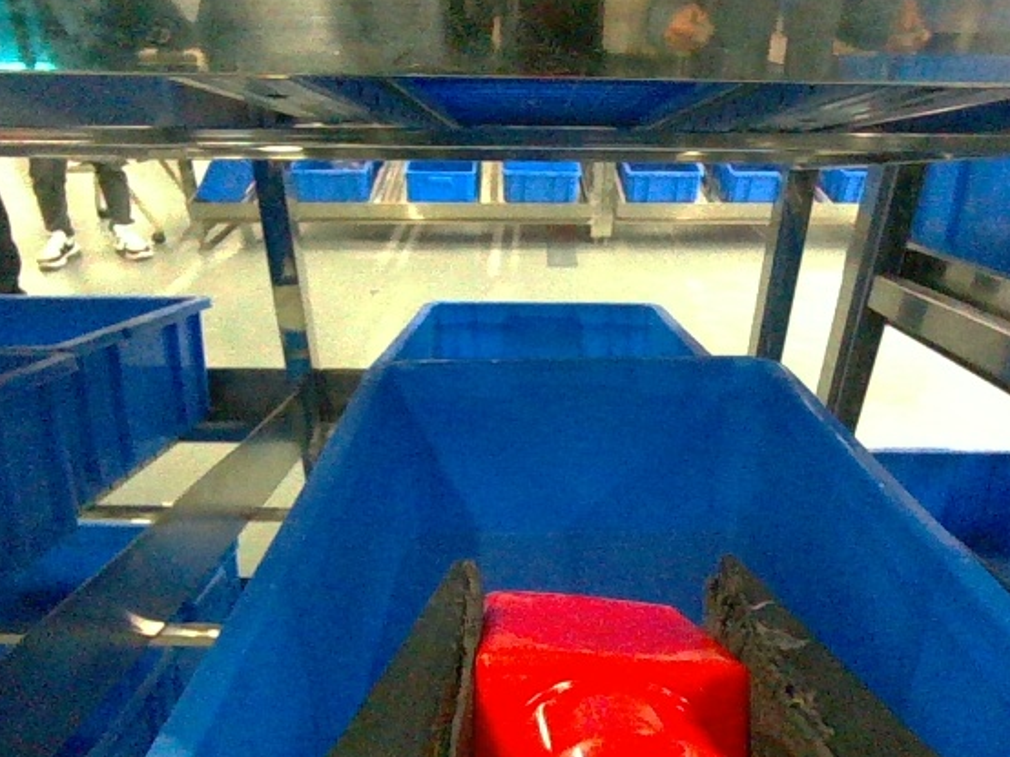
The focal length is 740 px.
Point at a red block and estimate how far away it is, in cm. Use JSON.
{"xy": [609, 725], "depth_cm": 7.3}
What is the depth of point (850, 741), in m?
0.066
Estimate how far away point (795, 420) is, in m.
0.530
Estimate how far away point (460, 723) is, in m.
0.074
